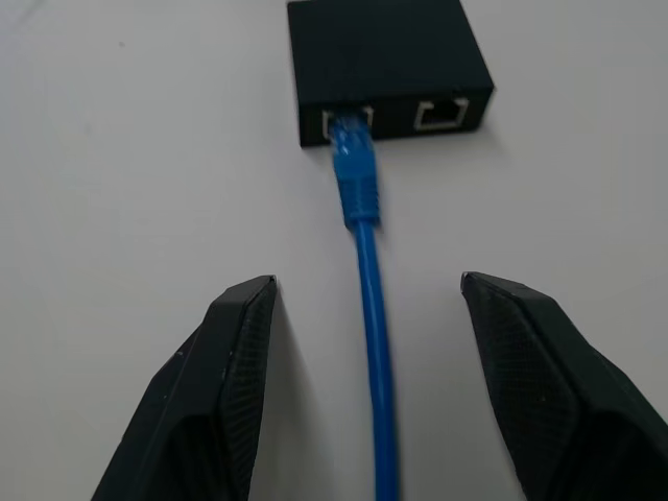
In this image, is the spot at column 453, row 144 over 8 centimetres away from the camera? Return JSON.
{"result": true}
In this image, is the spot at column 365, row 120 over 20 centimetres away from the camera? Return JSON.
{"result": false}
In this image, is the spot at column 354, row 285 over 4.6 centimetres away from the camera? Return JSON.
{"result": true}
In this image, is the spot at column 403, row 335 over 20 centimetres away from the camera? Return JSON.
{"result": false}
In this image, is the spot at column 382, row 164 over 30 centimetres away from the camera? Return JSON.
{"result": false}
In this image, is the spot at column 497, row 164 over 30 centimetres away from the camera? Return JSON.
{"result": false}
